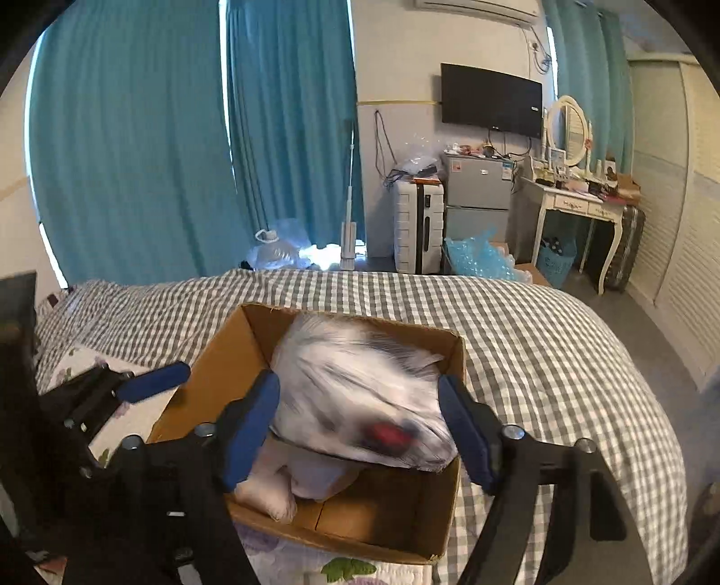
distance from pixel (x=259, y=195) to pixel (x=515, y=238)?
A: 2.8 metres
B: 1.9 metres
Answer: B
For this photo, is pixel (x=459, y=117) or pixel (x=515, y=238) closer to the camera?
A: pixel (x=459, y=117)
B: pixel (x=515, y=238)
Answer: A
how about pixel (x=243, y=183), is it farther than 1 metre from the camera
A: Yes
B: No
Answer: A
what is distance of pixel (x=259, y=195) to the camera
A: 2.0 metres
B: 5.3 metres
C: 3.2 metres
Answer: A
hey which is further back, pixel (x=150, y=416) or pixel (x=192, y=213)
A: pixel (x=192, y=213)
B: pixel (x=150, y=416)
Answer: A
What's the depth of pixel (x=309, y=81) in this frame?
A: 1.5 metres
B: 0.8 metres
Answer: A
